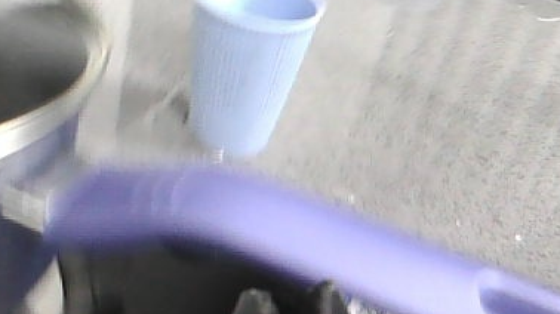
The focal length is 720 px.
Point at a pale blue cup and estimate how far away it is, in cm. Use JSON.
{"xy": [234, 65], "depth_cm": 44.6}
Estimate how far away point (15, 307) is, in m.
0.272
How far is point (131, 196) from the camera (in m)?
0.218
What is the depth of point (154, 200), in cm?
21.3
